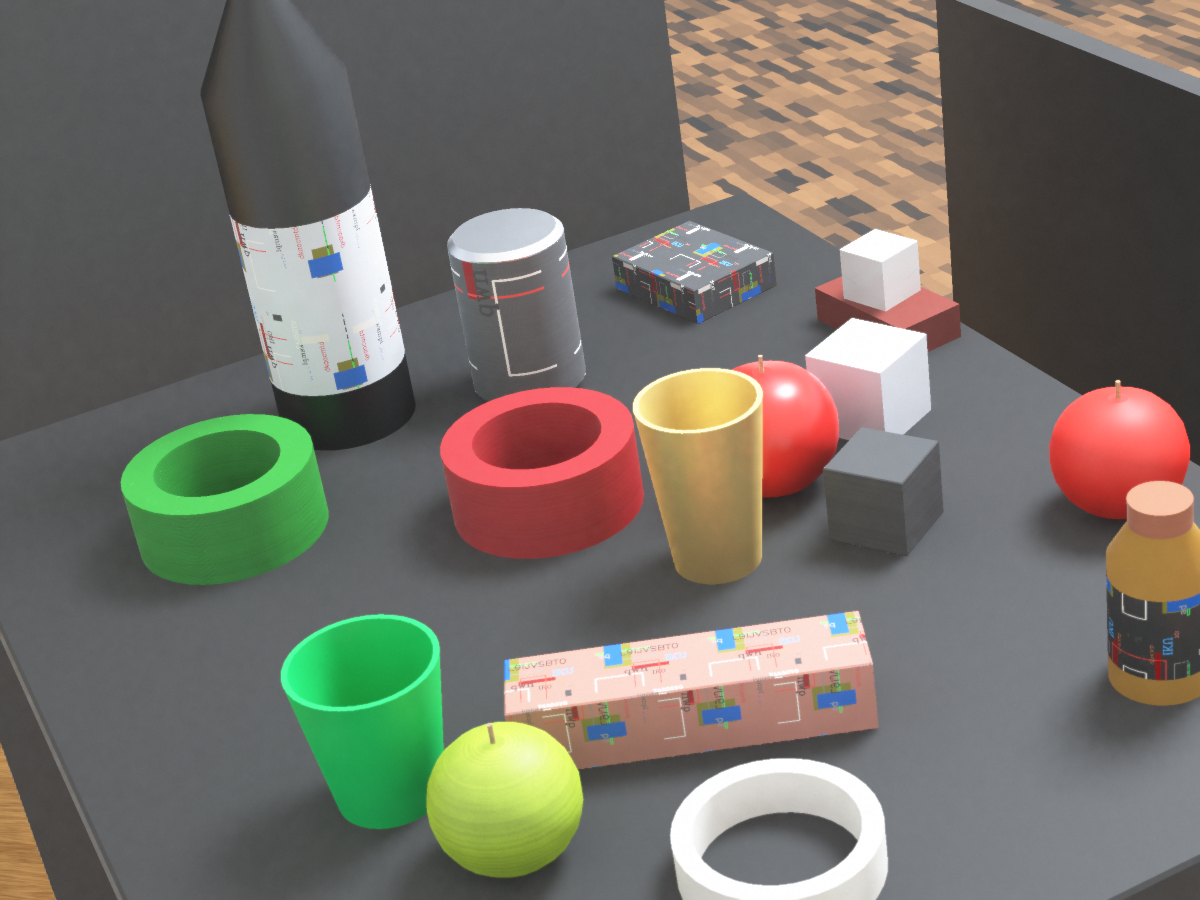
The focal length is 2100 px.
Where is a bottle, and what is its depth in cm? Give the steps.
Pixel: (1155, 597)
Edges: (1153, 481), (1153, 704)
Span in pixels = 704 − 481 = 223 px
True span ≈ 10.9 cm
Distance = focal length × true span ÷ span in pixels = 2100 × 10.9 ÷ 223 = 102.6 cm
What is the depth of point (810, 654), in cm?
101.3
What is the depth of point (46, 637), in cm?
119.2
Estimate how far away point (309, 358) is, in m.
1.301
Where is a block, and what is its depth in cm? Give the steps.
Pixel: (874, 376)
Edges: (821, 381), (928, 371)
Span in pixels = √((928 − 821)² + (381 − 371)²) = 107 px
True span ≈ 6.6 cm
Distance = focal length × true span ÷ span in pixels = 2100 × 6.6 ÷ 107 = 129.5 cm
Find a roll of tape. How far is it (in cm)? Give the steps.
Pixel: (778, 795)
Edges: (672, 829), (884, 829)
Span in pixels = 884 − 672 = 212 px
True span ≈ 9.4 cm
Distance = focal length × true span ÷ span in pixels = 2100 × 9.4 ÷ 212 = 93.1 cm
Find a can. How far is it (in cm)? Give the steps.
Pixel: (516, 302)
Edges: (459, 311), (573, 293)
Span in pixels = √((573 − 459)² + (311 − 293)²) = 115 px
True span ≈ 7.2 cm
Distance = focal length × true span ÷ span in pixels = 2100 × 7.2 ÷ 115 = 131.5 cm
